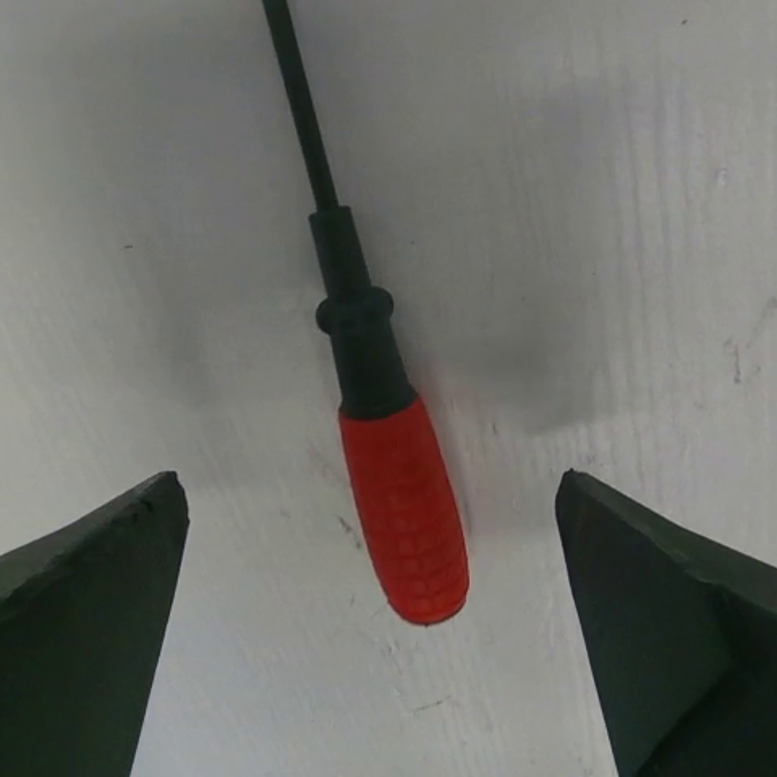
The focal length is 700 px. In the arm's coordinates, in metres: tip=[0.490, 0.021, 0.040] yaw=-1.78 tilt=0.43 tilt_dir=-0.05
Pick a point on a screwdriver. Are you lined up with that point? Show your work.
Screwdriver: pixel (400, 481)
Where the gripper would land: (374, 473)
Error right in the image ≈ 0.006 m
Error up in the image ≈ -0.002 m
Image right, in the arm's axes = (cos(yaw), sin(yaw)) = (cos(-1.78), sin(-1.78)) = (-0.208, -0.978)
Image up, in the arm's axes = (-sin(yaw), cos(yaw)) = (0.978, -0.208)
Move = error right × image right + error up × image up = 0.006 × (-0.208, -0.978) + (-0.002) × (0.978, -0.208) = (-0.003, -0.005) m
Target = tip + move = (0.490, 0.021) + (-0.003, -0.005) = (0.487, 0.016) m
Distance to move = √((-0.003)² + (-0.005)²) = 0.006 m
Lined up (within 0.02 m)? 0.006 < 0.02, so yes
